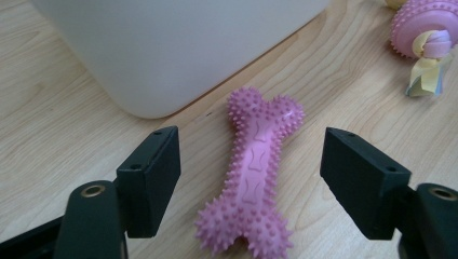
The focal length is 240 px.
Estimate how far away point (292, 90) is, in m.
0.211
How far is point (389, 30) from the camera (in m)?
0.254
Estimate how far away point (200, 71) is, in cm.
16.5
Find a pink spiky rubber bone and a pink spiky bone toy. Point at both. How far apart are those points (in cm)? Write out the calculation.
Pink spiky rubber bone: pixel (241, 214), depth: about 13.7 cm
Pink spiky bone toy: pixel (425, 21), depth: about 19.6 cm
Difference in the image plane: about 21.2 cm
Depth difference = 19.6 - 13.7 = 5.9 cm
Total distance = sqrt(difference in the image plane^2 + depth difference^2) = sqrt(21.2^2 + 5.9^2) = 22.0 cm
